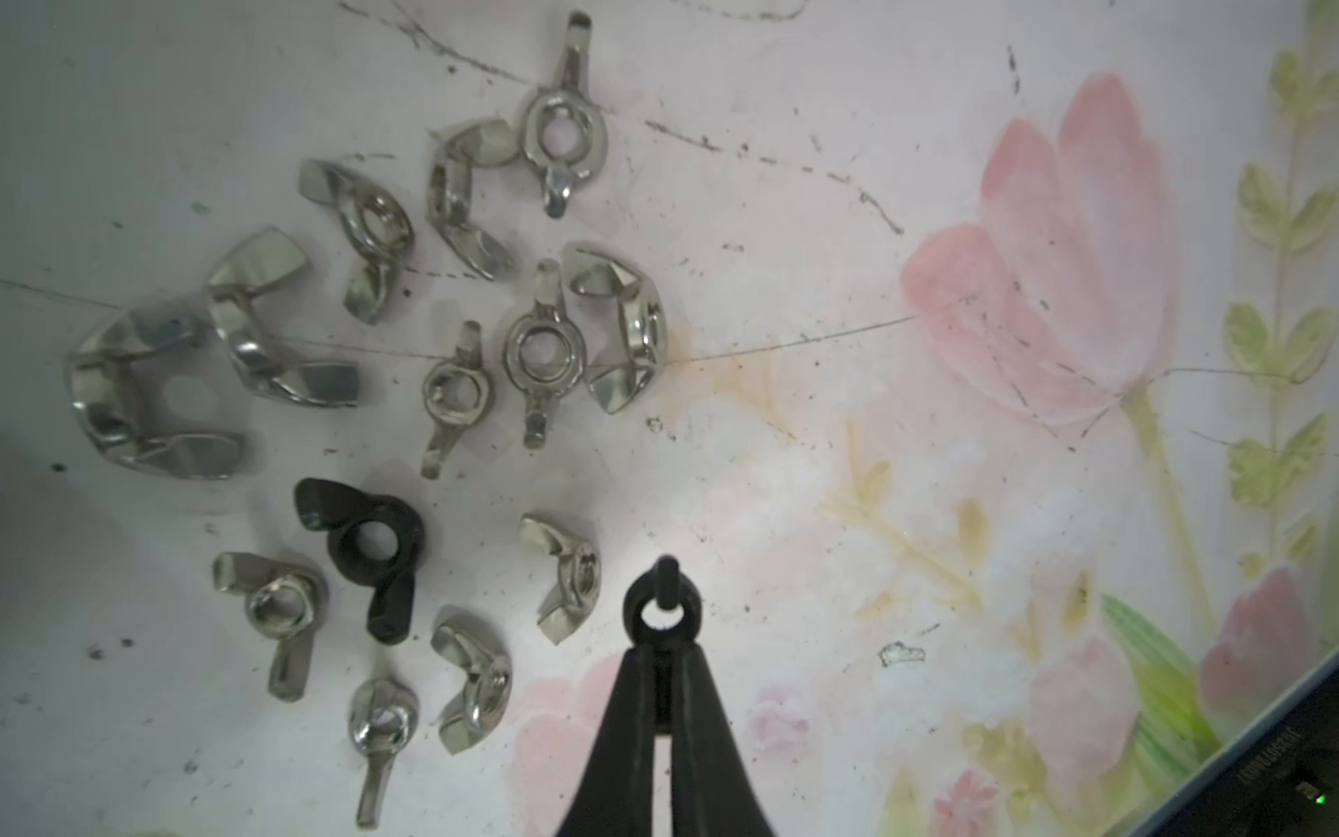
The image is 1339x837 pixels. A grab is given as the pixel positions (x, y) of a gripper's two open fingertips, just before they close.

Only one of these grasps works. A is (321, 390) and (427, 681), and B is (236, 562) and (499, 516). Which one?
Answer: A

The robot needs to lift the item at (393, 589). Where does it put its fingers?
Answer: [[327, 435], [421, 644]]

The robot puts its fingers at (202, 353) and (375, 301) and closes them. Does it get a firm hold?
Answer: Yes

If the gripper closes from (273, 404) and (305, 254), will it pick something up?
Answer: No

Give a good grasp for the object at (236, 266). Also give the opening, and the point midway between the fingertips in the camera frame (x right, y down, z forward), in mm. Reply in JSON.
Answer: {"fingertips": [[200, 354], [379, 304]], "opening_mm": 39, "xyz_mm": [-84, -17, 107]}

